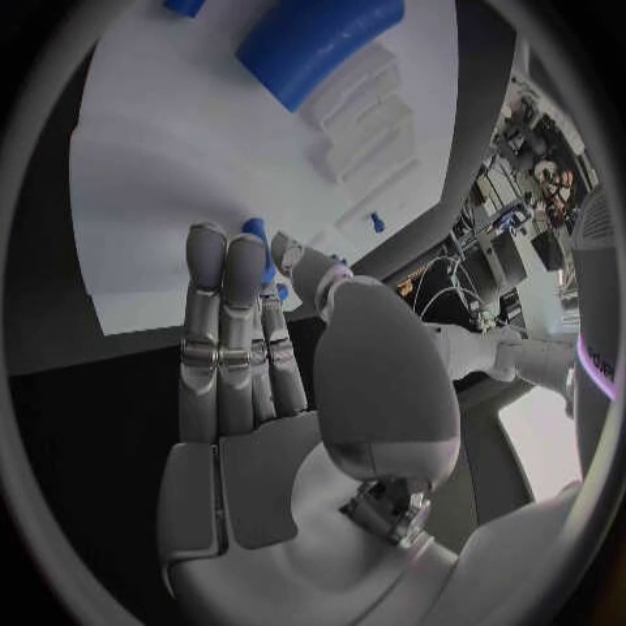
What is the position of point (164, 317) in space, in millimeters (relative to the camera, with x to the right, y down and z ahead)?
(-182, 6, 180)

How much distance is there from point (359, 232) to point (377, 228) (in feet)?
0.132

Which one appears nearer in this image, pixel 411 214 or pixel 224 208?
pixel 224 208

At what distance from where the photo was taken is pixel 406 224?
27.8 centimetres

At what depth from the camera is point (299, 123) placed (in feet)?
0.266

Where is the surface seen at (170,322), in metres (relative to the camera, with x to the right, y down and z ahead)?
(-0.187, 0.012, 0.196)

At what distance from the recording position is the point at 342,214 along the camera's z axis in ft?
0.599

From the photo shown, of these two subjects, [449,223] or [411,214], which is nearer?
[411,214]

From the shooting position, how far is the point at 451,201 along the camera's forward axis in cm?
26.4

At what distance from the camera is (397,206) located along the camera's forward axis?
0.661ft

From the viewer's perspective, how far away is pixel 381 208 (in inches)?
7.47

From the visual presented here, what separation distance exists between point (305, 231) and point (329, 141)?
88 millimetres

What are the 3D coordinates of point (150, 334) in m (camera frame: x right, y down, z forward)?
(-0.251, 0.029, 0.212)

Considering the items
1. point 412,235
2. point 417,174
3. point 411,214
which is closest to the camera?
point 417,174

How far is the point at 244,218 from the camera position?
12.6 centimetres

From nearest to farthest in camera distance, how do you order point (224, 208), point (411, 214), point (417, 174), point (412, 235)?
point (224, 208)
point (417, 174)
point (411, 214)
point (412, 235)

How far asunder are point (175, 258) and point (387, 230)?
0.294 metres

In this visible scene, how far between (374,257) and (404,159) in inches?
10.23

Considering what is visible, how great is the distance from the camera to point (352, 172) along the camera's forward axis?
13.1cm

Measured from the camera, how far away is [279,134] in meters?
0.083

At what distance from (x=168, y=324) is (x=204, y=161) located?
198mm

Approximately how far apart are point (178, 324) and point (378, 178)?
0.956 ft

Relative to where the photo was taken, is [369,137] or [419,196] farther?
[419,196]
